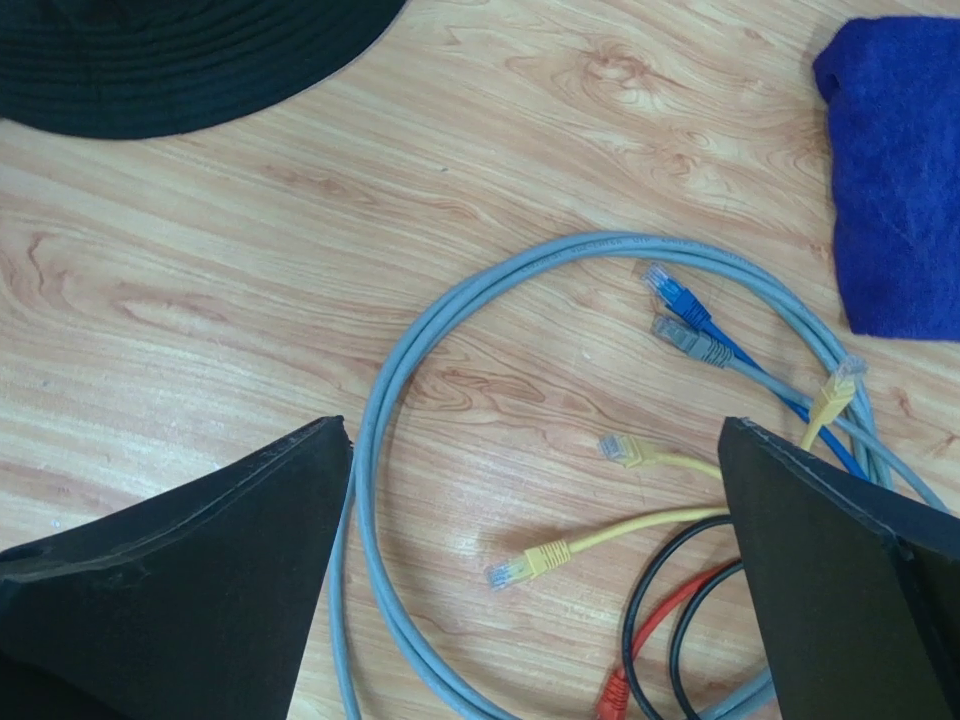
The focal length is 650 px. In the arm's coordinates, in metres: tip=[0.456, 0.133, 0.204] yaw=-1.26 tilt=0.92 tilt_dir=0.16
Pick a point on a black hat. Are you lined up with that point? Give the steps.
Black hat: pixel (93, 68)
Going straight down, the gripper lands at: (470, 401)
Offset right in the picture ≈ -0.165 m
Offset up in the picture ≈ 0.147 m
Picture right, in the arm's axes = (cos(yaw), sin(yaw)) = (cos(-1.26), sin(-1.26)) = (0.306, -0.952)
Picture up, in the arm's axes = (-sin(yaw), cos(yaw)) = (0.952, 0.306)
Move = offset right × picture right + offset up × picture up = -0.165 × (0.306, -0.952) + 0.147 × (0.952, 0.306) = (0.089, 0.202) m
New position = tip + move = (0.456, 0.133) + (0.089, 0.202) = (0.545, 0.335) m
Length of the move = √(0.089² + 0.202²) = 0.221 m
Lined up (within 0.02 m)? 0.221 ≥ 0.02, so no
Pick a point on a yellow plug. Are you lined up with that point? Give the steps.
Yellow plug: pixel (836, 393)
Going straight down, the gripper lands at: (470, 401)
Offset right in the picture ≈ 0.175 m
Offset up in the picture ≈ 0.004 m
Picture right, in the arm's axes = (cos(yaw), sin(yaw)) = (cos(-1.26), sin(-1.26)) = (0.306, -0.952)
Picture up, in the arm's axes = (-sin(yaw), cos(yaw)) = (0.952, 0.306)
Move = offset right × picture right + offset up × picture up = 0.175 × (0.306, -0.952) + 0.004 × (0.952, 0.306) = (0.057, -0.165) m
New position = tip + move = (0.456, 0.133) + (0.057, -0.165) = (0.513, -0.032) m
Length of the move = √(0.057² + (-0.165)²) = 0.175 m
Lined up (within 0.02 m)? 0.175 ≥ 0.02, so no
